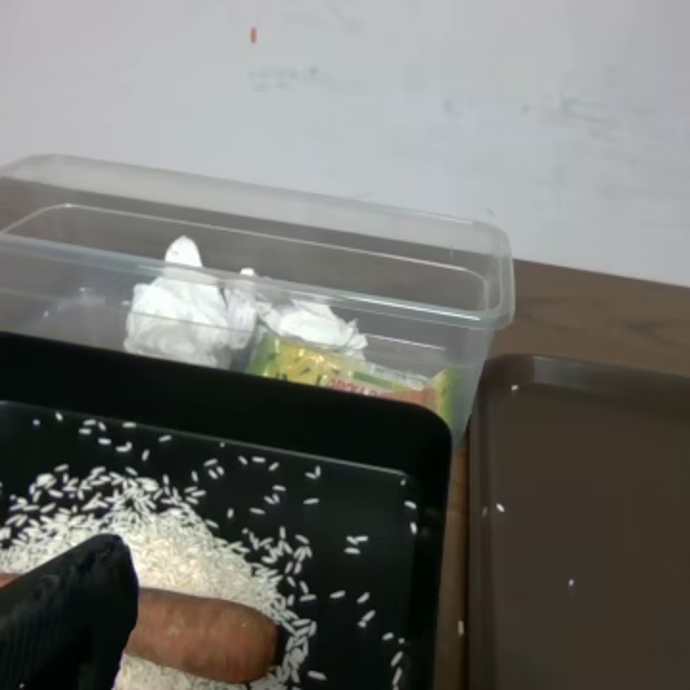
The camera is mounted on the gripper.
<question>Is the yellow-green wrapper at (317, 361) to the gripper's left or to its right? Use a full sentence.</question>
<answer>Aligning the TCP with the yellow-green wrapper at (317, 361) requires a shift to the left.</answer>
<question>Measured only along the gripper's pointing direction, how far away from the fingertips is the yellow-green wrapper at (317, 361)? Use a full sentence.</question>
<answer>Along the tool axis, the yellow-green wrapper at (317, 361) sits beyond the tool tip by 21.7 cm.</answer>
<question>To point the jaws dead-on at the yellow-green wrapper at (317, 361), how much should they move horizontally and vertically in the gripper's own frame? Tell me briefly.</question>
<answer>The gripper should go 5.0 cm left and 7.8 cm down.</answer>
